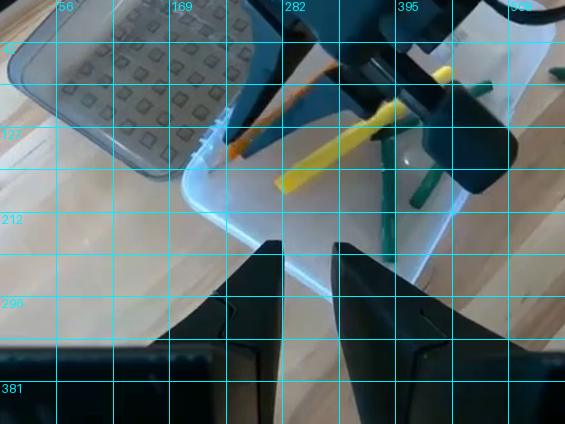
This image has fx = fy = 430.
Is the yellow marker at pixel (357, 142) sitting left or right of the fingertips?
right

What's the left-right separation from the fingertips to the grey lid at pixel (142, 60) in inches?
left by 4.0

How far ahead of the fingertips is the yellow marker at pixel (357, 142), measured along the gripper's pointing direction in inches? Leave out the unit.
6.3

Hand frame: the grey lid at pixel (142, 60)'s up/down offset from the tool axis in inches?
up by 1.6

